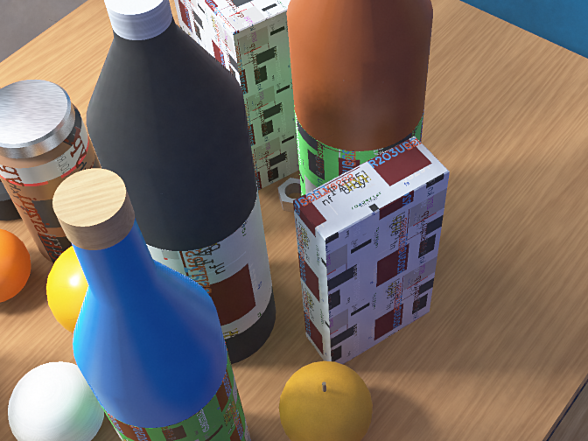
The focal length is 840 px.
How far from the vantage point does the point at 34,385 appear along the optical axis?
55.8 cm

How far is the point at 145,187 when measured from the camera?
455 millimetres

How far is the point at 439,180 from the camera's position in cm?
50.7

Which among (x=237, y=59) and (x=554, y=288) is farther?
(x=554, y=288)

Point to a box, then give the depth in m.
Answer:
(370,249), 0.520 m

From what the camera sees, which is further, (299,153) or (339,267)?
(299,153)

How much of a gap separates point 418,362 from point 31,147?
316 mm

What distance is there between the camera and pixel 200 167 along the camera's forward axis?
0.448 meters

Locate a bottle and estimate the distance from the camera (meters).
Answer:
[185, 164], 0.441 meters

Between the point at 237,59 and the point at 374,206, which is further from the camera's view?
the point at 237,59

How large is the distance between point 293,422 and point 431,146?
30.2cm

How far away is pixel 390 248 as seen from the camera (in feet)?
1.752

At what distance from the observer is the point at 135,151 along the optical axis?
1.436ft

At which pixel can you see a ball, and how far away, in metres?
(54, 405), 0.551 metres

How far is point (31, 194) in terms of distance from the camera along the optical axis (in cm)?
60.5

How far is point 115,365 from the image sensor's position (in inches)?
15.93

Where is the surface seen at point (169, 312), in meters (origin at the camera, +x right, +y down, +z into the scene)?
(-0.059, 0.044, 0.400)

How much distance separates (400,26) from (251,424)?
11.77 inches

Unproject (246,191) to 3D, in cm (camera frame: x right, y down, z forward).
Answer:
(-2.8, -1.7, 49.8)

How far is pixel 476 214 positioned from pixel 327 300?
0.213 m
